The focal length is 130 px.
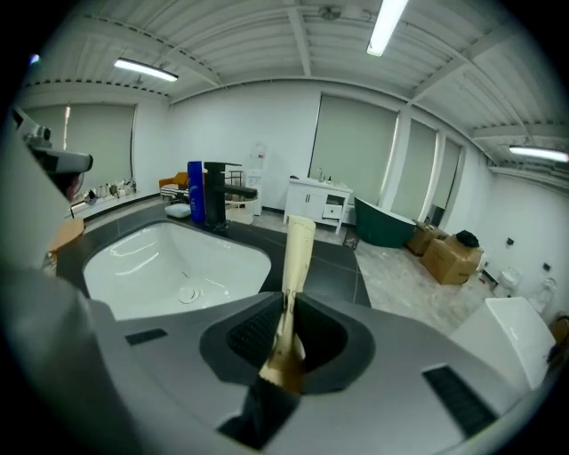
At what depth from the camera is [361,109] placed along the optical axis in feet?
6.32

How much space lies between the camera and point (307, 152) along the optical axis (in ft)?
7.91

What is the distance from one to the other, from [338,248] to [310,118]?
9.149 feet

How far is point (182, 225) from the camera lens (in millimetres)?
354

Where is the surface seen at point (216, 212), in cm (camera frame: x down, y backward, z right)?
(-3.7, -34.5, -20.4)

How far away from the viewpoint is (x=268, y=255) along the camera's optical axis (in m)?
0.30

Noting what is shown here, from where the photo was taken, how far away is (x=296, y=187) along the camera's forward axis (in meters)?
2.13

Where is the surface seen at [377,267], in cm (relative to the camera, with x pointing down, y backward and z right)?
(56.2, -157.7, 117.2)

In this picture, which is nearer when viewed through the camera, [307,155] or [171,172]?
[307,155]

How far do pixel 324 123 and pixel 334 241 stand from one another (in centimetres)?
223.9

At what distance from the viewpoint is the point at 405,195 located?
228.3 cm

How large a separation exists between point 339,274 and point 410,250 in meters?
2.98

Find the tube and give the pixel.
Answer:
(297, 253)

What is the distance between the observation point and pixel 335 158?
2387 millimetres

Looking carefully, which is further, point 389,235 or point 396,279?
point 389,235

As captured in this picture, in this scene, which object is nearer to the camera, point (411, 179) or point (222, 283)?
point (222, 283)

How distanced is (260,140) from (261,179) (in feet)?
3.06

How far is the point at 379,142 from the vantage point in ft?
6.86
